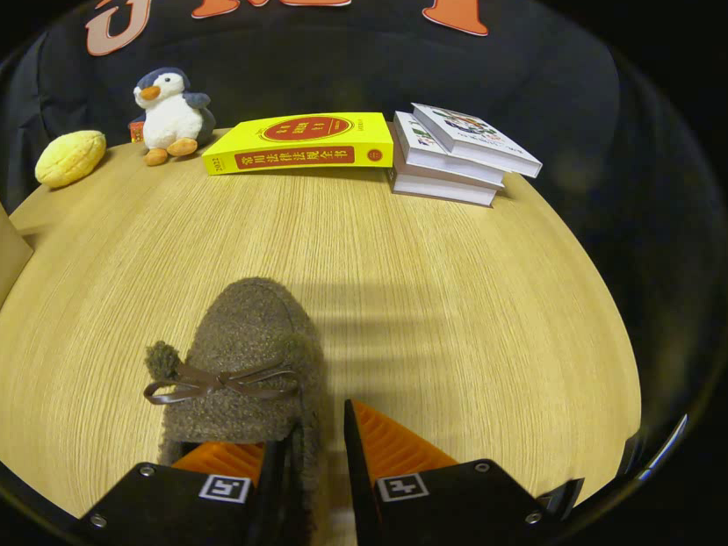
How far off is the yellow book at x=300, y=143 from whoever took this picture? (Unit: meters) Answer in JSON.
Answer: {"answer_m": 0.332}
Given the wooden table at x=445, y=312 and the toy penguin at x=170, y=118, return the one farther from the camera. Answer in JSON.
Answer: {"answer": "toy penguin"}
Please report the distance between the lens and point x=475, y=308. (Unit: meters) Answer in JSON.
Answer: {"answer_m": 0.255}
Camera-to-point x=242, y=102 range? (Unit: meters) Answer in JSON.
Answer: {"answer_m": 0.535}
